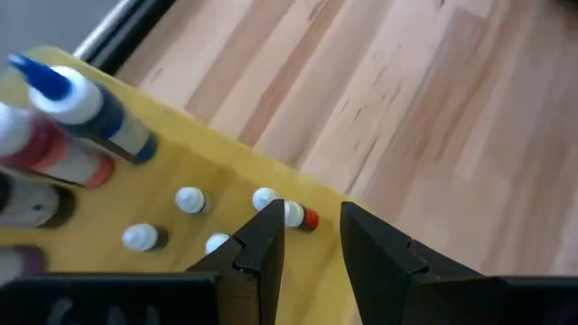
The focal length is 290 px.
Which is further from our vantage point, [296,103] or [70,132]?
[296,103]

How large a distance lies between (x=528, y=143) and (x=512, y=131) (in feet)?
0.058

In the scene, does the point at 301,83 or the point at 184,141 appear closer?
the point at 184,141

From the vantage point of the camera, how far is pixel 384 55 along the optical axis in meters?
0.282

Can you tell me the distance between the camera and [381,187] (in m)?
0.248

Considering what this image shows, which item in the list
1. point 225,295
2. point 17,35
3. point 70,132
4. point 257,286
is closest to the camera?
point 225,295

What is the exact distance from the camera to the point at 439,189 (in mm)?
251

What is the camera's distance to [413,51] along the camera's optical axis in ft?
0.935

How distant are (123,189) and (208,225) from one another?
7.4 centimetres

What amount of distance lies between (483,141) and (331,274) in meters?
0.183

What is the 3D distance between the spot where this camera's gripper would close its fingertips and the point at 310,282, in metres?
0.136

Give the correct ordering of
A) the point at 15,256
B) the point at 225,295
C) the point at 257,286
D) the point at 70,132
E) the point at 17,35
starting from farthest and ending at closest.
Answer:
1. the point at 17,35
2. the point at 15,256
3. the point at 70,132
4. the point at 257,286
5. the point at 225,295

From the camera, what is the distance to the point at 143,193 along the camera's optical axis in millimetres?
233

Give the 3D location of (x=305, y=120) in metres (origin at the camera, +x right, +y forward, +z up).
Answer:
(0.013, 0.260, 0.039)

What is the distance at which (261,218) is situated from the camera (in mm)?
89

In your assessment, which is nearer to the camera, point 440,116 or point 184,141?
point 184,141

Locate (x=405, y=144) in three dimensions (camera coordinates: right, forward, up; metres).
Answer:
(0.102, 0.260, 0.018)

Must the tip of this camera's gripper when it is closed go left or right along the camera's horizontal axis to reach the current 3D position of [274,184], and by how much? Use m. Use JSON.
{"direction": "left", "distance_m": 0.024}

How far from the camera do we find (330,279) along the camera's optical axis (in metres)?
0.227

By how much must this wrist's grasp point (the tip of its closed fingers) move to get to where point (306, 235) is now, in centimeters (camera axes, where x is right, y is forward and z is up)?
(0.2, 12.4, -3.7)

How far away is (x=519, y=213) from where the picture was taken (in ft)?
0.818

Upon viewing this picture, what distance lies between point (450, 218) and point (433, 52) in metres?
0.161

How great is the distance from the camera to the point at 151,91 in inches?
10.12

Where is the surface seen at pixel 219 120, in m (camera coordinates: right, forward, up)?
(-0.063, 0.254, 0.039)

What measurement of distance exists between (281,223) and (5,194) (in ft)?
0.584

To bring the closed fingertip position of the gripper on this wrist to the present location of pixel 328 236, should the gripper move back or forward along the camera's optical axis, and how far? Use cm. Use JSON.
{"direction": "forward", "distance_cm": 12.5}

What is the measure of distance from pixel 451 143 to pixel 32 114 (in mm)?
305
